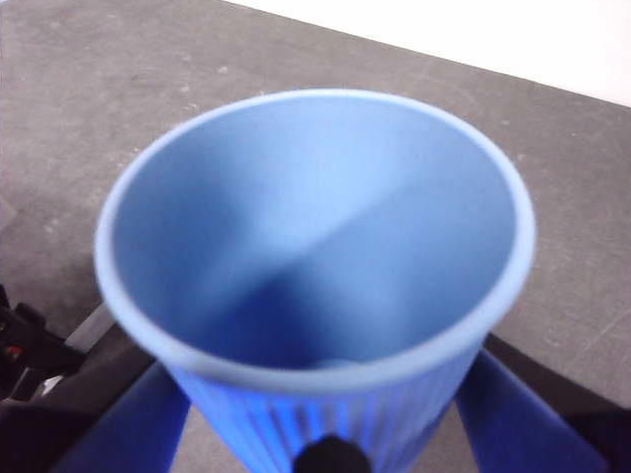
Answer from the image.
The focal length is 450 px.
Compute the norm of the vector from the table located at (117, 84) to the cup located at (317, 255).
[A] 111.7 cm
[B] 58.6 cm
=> B
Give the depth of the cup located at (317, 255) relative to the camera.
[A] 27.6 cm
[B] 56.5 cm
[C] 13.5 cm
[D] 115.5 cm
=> C
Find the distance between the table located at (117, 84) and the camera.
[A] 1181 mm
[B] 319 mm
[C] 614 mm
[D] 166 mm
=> C
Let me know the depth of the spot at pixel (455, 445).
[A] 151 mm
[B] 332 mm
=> B
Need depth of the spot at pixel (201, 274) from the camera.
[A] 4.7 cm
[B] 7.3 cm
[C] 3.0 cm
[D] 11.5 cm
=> D
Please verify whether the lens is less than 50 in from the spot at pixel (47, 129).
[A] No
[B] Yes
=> B
